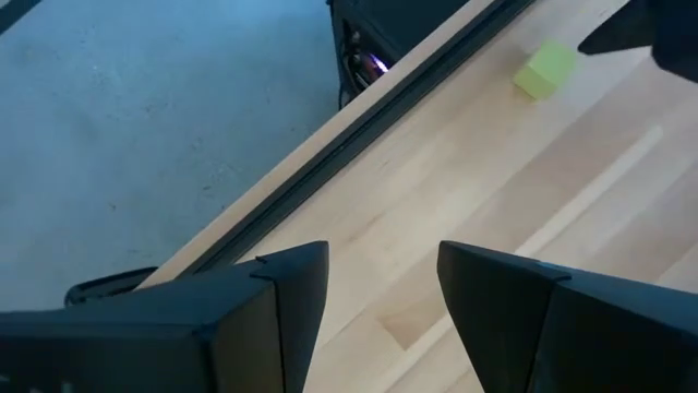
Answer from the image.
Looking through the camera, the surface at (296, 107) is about 1165 mm away.
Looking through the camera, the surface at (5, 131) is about 1191 mm away.
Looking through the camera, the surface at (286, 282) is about 70 mm away.
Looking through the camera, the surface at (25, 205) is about 1163 mm away.
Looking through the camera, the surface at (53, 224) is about 1153 mm away.
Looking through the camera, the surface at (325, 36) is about 1191 mm away.
